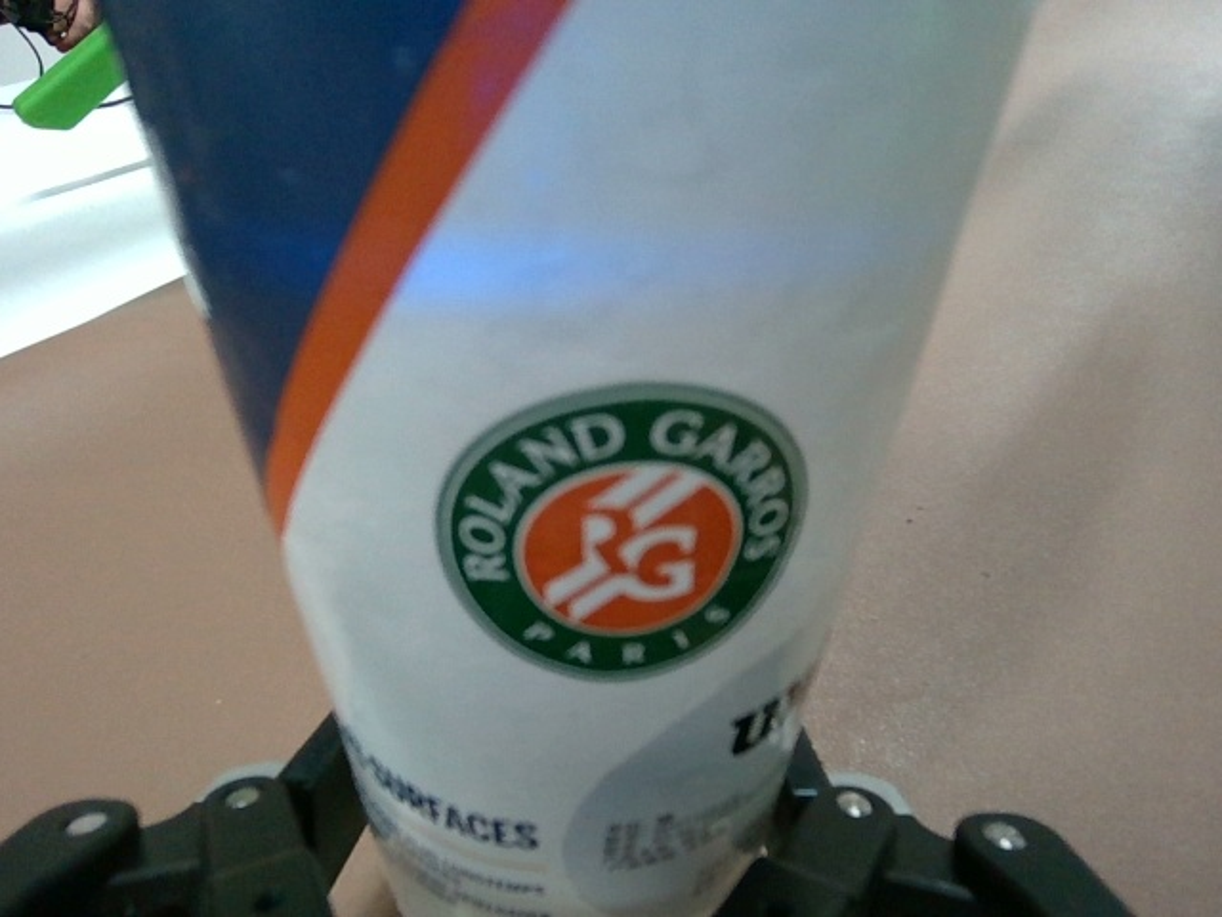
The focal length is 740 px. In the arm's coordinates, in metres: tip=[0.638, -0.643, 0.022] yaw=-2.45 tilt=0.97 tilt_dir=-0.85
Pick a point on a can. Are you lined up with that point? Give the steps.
Can: pixel (611, 440)
Going straight down, the gripper lands at: (580, 795)
Error right in the picture ≈ 0.017 m
Error up in the picture ≈ -0.039 m, ignoring height (the point only appears above the landing spot because of the viewpoint)
Picture right, in the arm's axes = (cos(yaw), sin(yaw)) = (cos(-2.45), sin(-2.45)) = (-0.770, -0.638)
Picture up, in the arm's axes = (-sin(yaw), cos(yaw)) = (0.638, -0.770)
Move = error right × picture right + error up × picture up = 0.017 × (-0.770, -0.638) + (-0.039) × (0.638, -0.770) = (-0.038, 0.019) m
Goal = tip + move = (0.638, -0.643) + (-0.038, 0.019) = (0.600, -0.624) m
Distance to move = √((-0.038)² + 0.019²) = 0.042 m
Lined up (within 0.02 m)? 0.042 ≥ 0.02, so no
